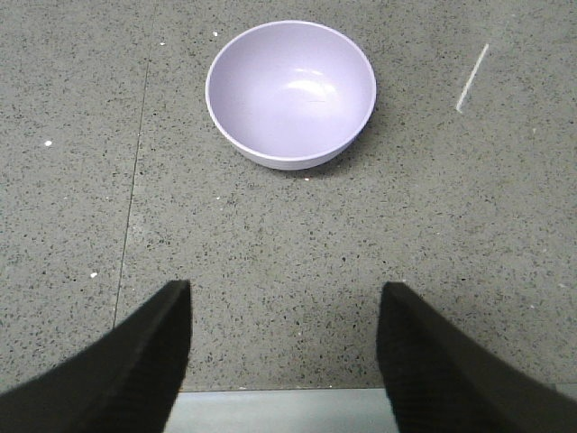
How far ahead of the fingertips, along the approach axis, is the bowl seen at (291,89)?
12.0 in
